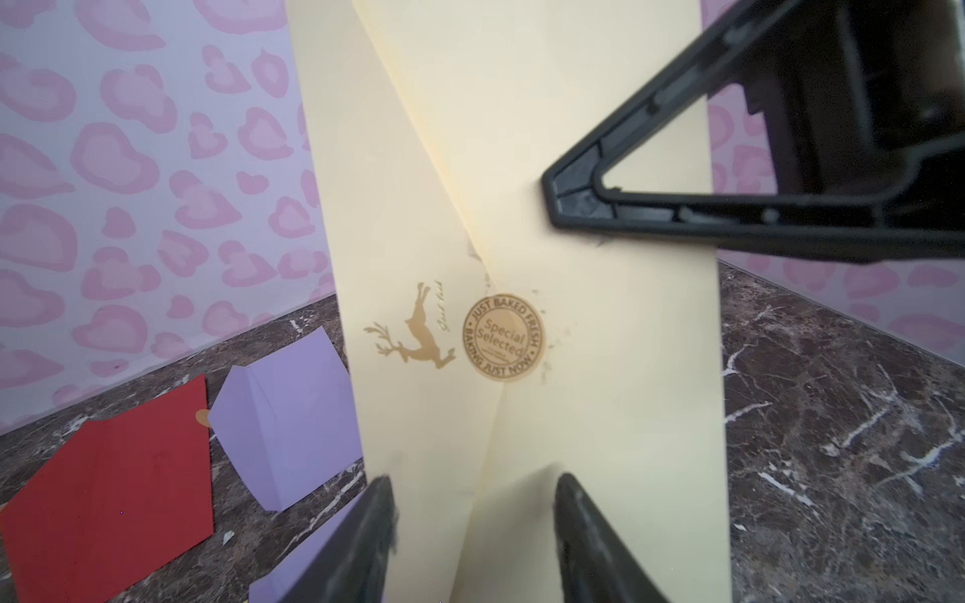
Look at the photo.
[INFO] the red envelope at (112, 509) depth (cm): 33.4
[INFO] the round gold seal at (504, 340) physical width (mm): 23
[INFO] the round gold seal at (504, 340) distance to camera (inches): 3.8
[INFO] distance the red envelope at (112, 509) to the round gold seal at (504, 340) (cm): 47.4
